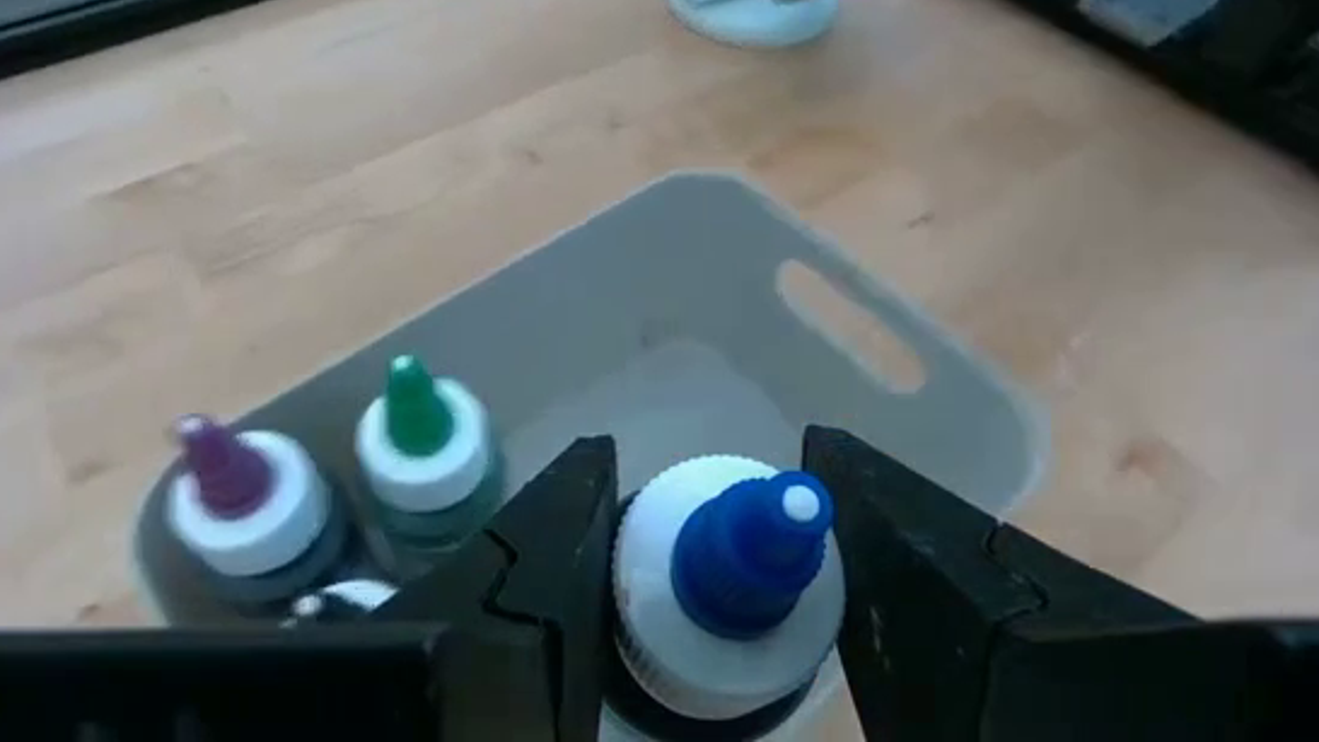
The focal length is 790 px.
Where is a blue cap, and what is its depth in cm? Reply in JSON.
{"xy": [752, 537], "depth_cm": 7.1}
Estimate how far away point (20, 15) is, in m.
0.410
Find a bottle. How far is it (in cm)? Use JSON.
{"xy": [428, 460], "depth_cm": 16.2}
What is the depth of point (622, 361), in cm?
29.3
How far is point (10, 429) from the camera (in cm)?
27.2
